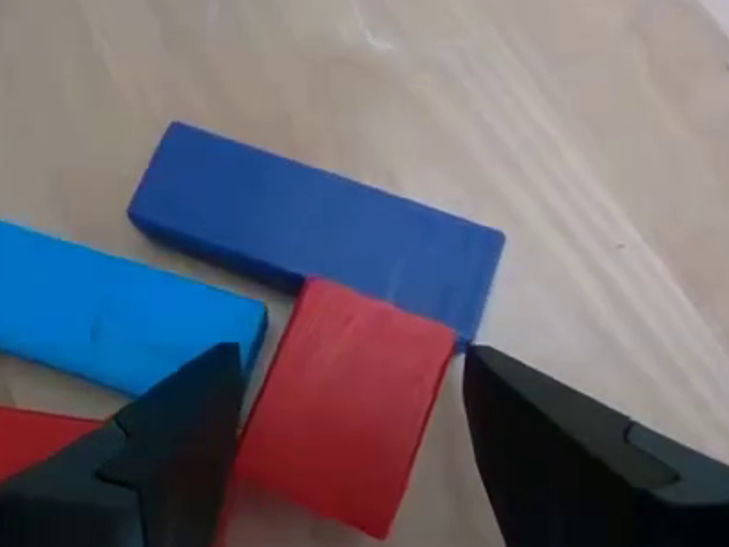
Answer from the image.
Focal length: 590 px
vertical error from the gripper's centerline to the blue block at pixel column 62, row 305, wrist view: 1.0 centimetres up
the blue block at pixel column 62, row 305 lateral side vs the fingertips: left
fingertips to the red block at pixel column 331, row 441: 1.7 centimetres
